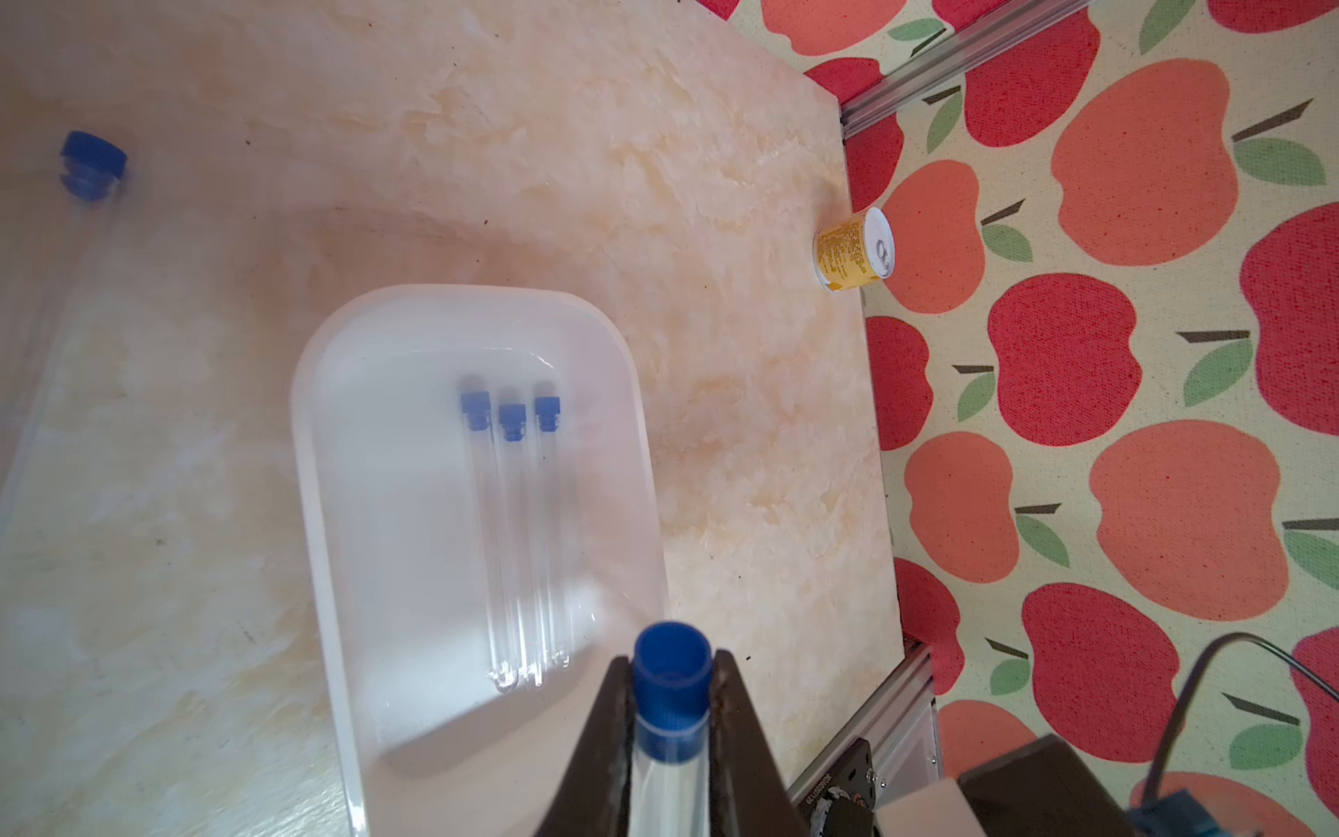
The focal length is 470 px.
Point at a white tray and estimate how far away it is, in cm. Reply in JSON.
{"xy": [453, 754], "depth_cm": 25.2}
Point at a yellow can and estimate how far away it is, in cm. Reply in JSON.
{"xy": [853, 248], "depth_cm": 52.2}
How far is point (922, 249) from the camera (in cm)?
64.7
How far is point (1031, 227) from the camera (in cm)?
55.7
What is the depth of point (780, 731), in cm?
44.1
